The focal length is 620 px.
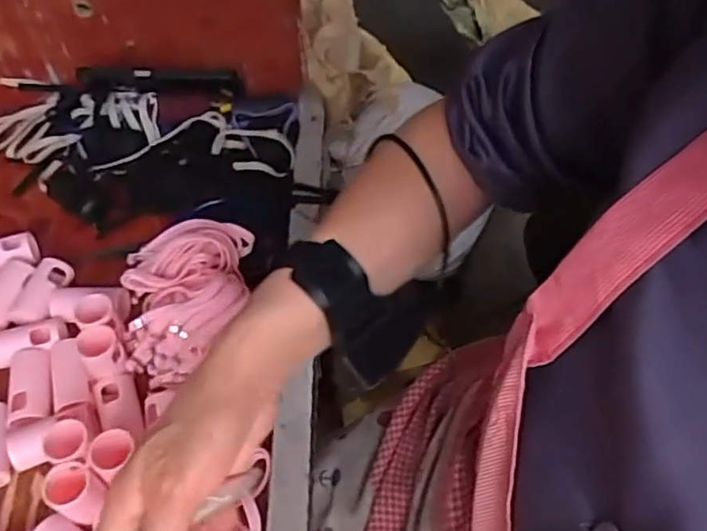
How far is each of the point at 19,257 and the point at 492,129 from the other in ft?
1.538

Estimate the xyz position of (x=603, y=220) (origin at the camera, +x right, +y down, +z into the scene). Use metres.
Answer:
(0.089, -0.016, 0.219)

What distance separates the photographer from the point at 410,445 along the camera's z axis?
0.512m

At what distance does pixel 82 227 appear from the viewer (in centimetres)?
62.3

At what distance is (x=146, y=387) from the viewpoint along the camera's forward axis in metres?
0.536

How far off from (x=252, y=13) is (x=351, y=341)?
44.2 cm

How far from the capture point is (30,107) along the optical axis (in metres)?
0.729

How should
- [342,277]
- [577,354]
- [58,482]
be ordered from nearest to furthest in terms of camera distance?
1. [577,354]
2. [342,277]
3. [58,482]

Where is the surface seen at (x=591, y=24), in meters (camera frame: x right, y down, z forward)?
(0.112, -0.113, 0.288)

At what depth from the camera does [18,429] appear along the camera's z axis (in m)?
0.488

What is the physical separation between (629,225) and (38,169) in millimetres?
648

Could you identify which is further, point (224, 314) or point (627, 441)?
point (224, 314)

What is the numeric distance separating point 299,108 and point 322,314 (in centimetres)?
41.0

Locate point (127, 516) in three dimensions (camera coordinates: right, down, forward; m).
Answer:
(-0.110, 0.122, 0.301)

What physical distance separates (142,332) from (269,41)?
34.9cm

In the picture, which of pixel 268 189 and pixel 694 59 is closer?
pixel 694 59

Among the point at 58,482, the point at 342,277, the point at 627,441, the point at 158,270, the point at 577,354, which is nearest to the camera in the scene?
the point at 627,441

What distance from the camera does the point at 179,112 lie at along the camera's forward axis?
682mm

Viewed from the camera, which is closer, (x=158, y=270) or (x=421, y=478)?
(x=421, y=478)

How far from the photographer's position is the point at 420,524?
449 mm

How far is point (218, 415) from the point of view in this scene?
0.301m

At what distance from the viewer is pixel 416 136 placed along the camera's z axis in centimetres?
38.9

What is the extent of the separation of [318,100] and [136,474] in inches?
19.99
